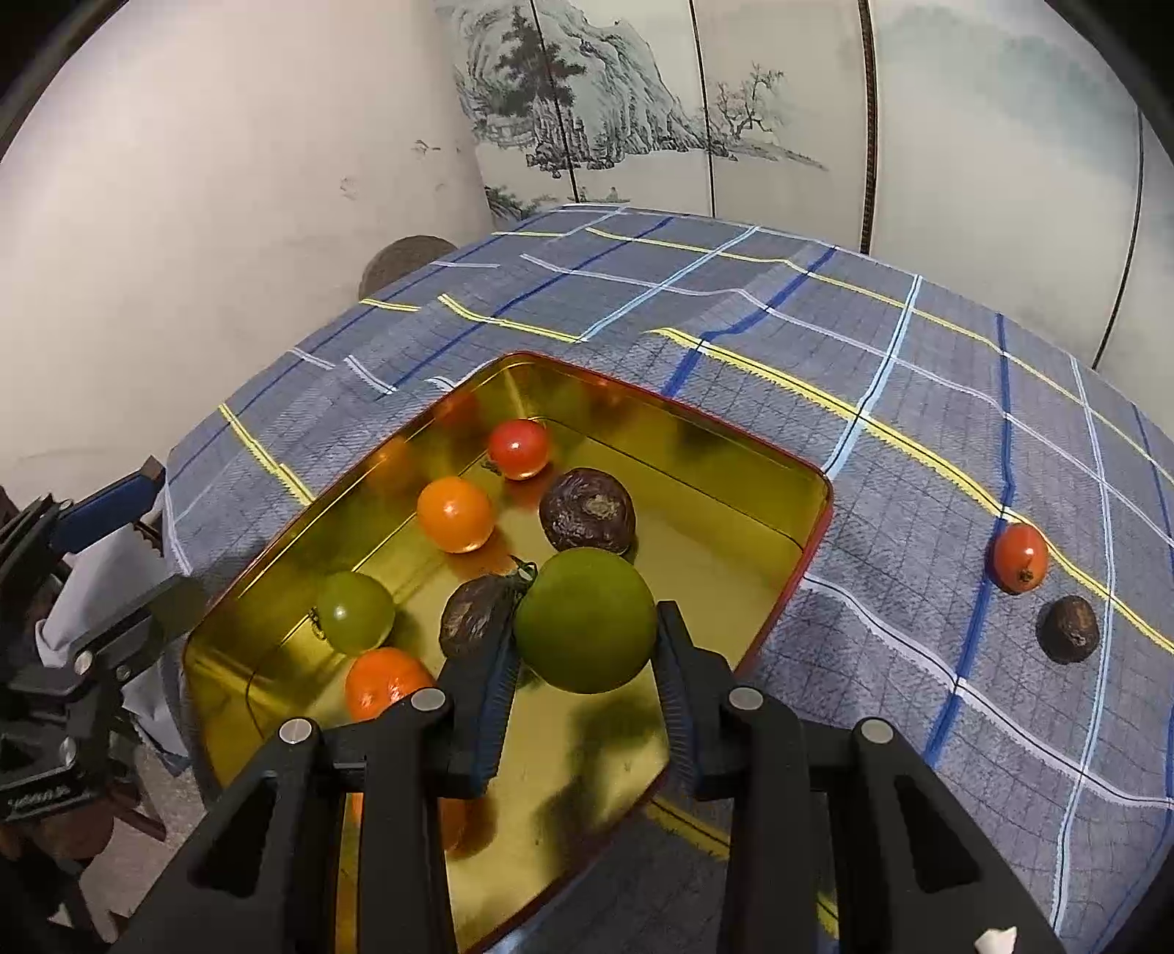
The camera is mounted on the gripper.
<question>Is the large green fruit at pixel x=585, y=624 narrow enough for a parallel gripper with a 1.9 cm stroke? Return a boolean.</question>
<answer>False</answer>
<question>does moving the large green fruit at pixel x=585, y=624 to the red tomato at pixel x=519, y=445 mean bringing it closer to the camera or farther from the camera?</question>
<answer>Farther.</answer>
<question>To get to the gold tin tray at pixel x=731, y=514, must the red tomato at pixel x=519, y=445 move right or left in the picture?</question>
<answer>Right.</answer>
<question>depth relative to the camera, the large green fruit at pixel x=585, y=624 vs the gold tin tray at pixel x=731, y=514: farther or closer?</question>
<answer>Closer.</answer>
